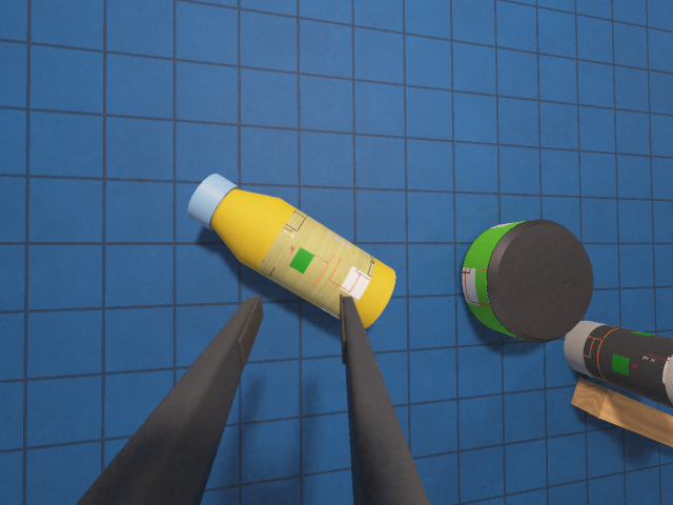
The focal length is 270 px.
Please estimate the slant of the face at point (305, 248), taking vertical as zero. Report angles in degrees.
~82°

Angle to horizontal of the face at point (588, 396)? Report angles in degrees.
~90°

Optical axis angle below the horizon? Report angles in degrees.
~80°

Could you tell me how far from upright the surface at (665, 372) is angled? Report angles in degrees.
~1°

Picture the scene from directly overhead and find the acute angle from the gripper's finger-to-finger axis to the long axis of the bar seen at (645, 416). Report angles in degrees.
~23°

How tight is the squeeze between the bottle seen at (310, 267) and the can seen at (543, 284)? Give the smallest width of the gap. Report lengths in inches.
~2.5 in

